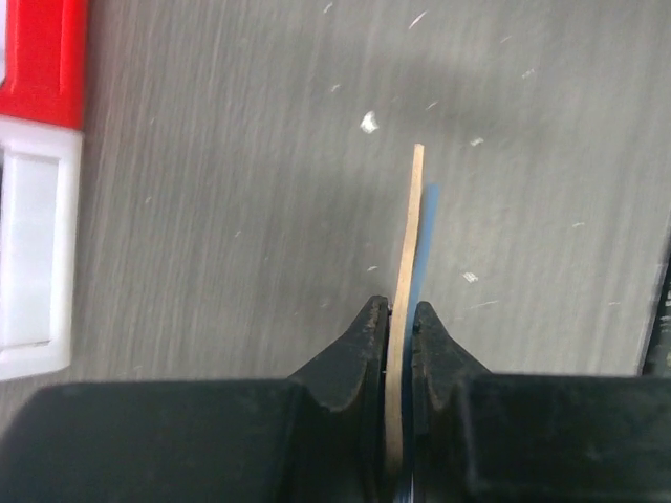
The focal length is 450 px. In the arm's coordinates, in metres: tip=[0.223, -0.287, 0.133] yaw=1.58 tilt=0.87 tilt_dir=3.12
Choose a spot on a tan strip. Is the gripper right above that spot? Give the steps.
Tan strip: at (399, 320)
Where the gripper would land: (391, 284)
Offset right in the image ≈ -0.001 m
Offset up in the image ≈ 0.002 m
Image right, in the arm's axes = (cos(yaw), sin(yaw)) = (cos(1.58), sin(1.58)) = (-0.009, 1.000)
Image up, in the arm's axes = (-sin(yaw), cos(yaw)) = (-1.000, -0.009)
Move = offset right * image right + offset up * image up = -0.001 * (-0.009, 1.000) + 0.002 * (-1.000, -0.009) = (-0.002, -0.001) m
New position = tip + move = (0.223, -0.287) + (-0.002, -0.001) = (0.221, -0.288) m
Distance to move = sqrt((-0.002)^2 + (-0.001)^2) = 0.002 m
Lined up (within 0.02 m)? 0.002 < 0.02, so yes
